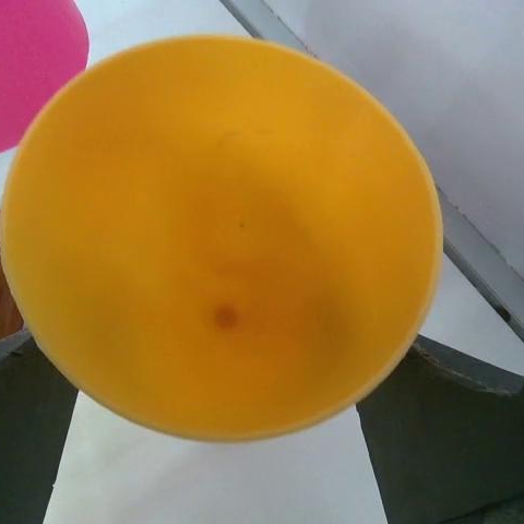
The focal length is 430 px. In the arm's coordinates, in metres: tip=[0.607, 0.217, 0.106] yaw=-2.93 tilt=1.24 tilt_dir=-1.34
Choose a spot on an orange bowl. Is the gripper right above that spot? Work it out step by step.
Orange bowl: at (162, 221)
Going straight down, the gripper lands at: (222, 348)
Error right in the image ≈ -0.015 m
Error up in the image ≈ 0.022 m
Image right, in the arm's axes = (cos(yaw), sin(yaw)) = (cos(-2.93), sin(-2.93)) = (-0.978, -0.210)
Image up, in the arm's axes = (-sin(yaw), cos(yaw)) = (0.210, -0.978)
Move = error right * image right + error up * image up = -0.015 * (-0.978, -0.210) + 0.022 * (0.210, -0.978) = (0.019, -0.018) m
Target = tip + move = (0.607, 0.217) + (0.019, -0.018) = (0.626, 0.199) m
Distance to move = sqrt(0.019^2 + (-0.018)^2) = 0.026 m
Lined up (within 0.02 m)? 0.026 >= 0.02, so no
